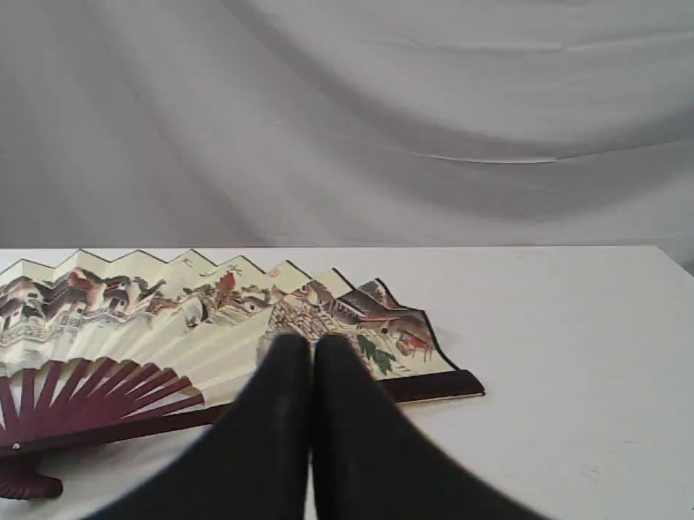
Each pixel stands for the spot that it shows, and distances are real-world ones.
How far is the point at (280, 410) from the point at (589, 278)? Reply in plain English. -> The point at (589, 278) lies at a distance from the point at (280, 410) of about 62 centimetres.
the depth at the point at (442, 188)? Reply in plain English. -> The distance from the camera to the point at (442, 188) is 154 centimetres.
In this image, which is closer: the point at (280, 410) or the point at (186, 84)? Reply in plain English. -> When the point at (280, 410) and the point at (186, 84) are compared by distance to the camera, the closer is the point at (280, 410).
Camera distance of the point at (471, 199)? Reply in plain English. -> From the lens, the point at (471, 199) is about 156 centimetres away.
